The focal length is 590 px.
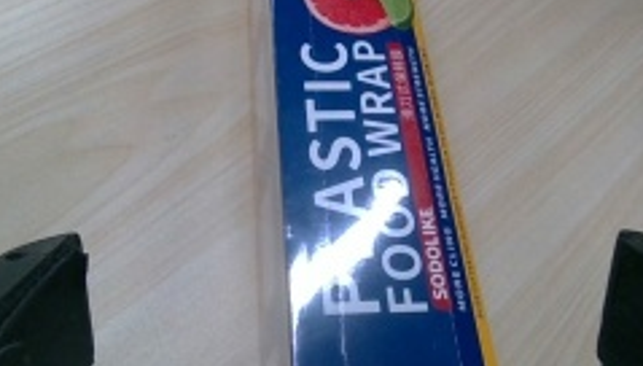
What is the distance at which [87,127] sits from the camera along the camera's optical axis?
20.7 centimetres

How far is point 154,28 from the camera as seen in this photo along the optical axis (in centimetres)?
23.7

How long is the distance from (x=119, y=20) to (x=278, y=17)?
0.086m

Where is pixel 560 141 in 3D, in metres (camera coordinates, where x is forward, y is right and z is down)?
(0.256, 0.101, -0.017)

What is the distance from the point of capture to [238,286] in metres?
0.191

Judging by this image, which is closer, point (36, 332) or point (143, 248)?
point (36, 332)

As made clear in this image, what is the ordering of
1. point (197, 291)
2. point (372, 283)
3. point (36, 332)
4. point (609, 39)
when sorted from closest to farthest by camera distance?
point (36, 332), point (372, 283), point (197, 291), point (609, 39)

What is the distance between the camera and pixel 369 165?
6.27 inches

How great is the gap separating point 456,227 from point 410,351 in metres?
0.037

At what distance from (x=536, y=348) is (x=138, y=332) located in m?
0.135

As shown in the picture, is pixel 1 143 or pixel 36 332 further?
pixel 1 143

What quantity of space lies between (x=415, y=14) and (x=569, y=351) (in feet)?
0.418

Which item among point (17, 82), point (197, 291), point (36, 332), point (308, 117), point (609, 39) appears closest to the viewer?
point (36, 332)

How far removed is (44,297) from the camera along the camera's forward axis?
77 mm

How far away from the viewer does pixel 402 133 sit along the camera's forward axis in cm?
16.6

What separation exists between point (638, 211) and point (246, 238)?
0.534ft

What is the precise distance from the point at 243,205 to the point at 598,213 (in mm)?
143

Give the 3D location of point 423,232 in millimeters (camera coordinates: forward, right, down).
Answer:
(150, 26, 13)

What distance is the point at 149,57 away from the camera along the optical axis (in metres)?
0.229

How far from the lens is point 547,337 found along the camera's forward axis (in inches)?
8.15

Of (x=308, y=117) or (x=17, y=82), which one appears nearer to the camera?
(x=308, y=117)

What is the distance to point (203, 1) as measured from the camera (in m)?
0.250

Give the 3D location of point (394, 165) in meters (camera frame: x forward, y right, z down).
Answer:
(0.160, 0.019, -0.004)
